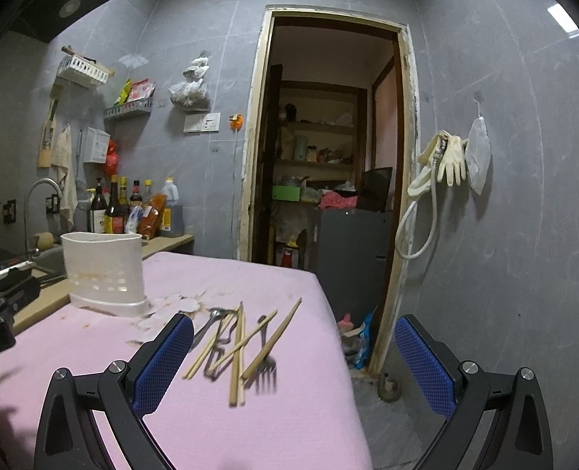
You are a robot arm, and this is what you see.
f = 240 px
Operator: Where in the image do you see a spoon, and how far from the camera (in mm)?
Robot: 213,317, 356 mm
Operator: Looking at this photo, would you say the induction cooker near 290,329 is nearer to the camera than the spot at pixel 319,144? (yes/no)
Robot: induction cooker not visible
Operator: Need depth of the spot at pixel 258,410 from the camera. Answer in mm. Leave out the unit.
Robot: 181
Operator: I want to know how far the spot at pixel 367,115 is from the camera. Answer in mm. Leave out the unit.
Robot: 2026
